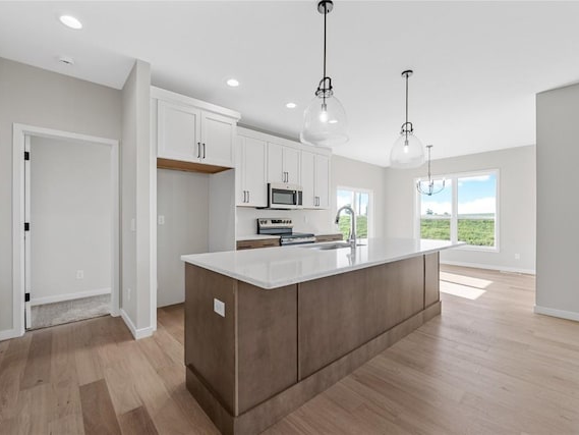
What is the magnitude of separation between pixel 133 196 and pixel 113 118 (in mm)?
1096

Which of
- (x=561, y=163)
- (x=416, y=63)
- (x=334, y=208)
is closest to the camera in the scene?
(x=416, y=63)

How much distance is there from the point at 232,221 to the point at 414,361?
248cm

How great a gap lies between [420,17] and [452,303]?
11.1 feet

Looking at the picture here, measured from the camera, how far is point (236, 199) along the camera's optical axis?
12.3 ft

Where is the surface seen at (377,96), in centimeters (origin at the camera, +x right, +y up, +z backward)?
(108, 150, -351)

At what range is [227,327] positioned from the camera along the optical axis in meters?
1.55

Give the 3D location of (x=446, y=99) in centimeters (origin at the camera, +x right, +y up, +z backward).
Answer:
(198, 149, -360)

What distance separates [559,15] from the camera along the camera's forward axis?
6.92ft

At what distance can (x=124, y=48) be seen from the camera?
2498 mm

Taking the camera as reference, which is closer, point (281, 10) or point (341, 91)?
point (281, 10)

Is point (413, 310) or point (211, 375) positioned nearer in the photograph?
point (211, 375)

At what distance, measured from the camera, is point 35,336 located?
8.98 feet

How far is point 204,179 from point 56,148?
2043 mm

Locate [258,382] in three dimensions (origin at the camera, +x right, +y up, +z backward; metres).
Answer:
(-0.17, -0.93, -1.59)

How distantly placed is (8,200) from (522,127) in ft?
22.8

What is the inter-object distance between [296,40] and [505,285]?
16.6 ft

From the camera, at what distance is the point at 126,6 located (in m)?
2.02

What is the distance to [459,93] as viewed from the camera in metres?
3.43

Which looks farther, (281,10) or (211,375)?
(281,10)

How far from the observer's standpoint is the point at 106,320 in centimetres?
319

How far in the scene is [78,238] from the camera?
4.12 meters

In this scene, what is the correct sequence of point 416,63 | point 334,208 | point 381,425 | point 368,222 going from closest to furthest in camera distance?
point 381,425
point 416,63
point 334,208
point 368,222
